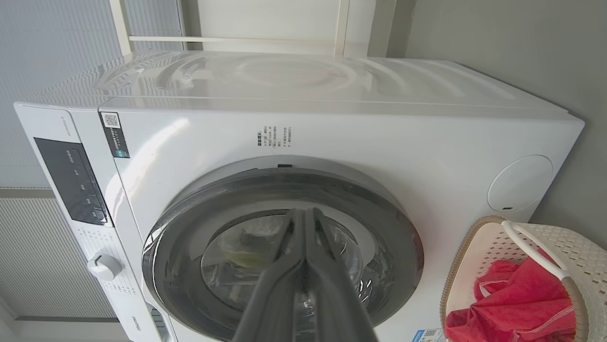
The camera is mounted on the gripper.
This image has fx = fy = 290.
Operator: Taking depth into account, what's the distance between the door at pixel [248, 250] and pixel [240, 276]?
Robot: Just about 8 cm.
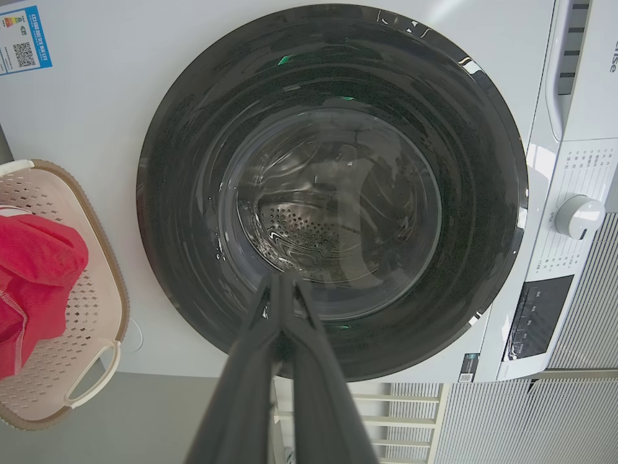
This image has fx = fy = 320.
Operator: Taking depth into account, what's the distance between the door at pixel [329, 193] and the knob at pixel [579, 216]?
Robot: Just about 29 cm.
